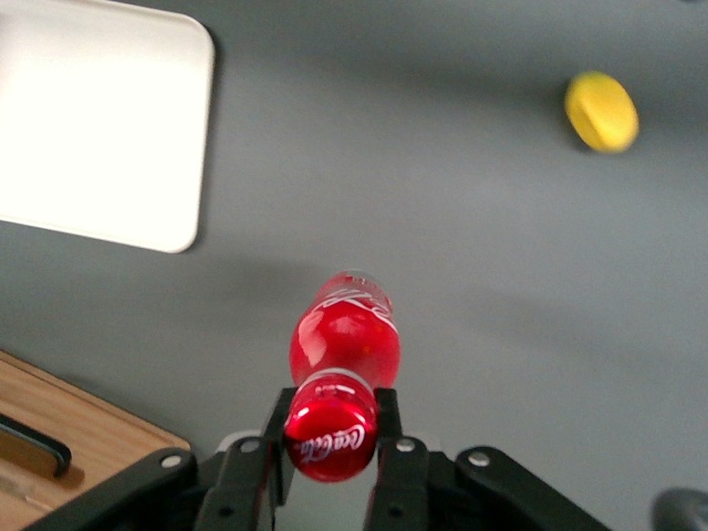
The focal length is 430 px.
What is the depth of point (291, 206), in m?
0.50
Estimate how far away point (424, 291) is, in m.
0.52
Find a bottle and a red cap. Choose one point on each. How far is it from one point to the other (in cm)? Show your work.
Bottle: pixel (345, 347), depth ≈ 17.2 cm
Red cap: pixel (330, 425), depth ≈ 12.4 cm
Offset in the image plane ≈ 1.4 cm
Depth offset = 17.2 − 12.4 = 4.8 cm
Total distance = √(offset in the image plane² + depth offset²) = √(1.4² + 4.8²) = 5.0 cm
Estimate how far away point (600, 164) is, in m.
0.48
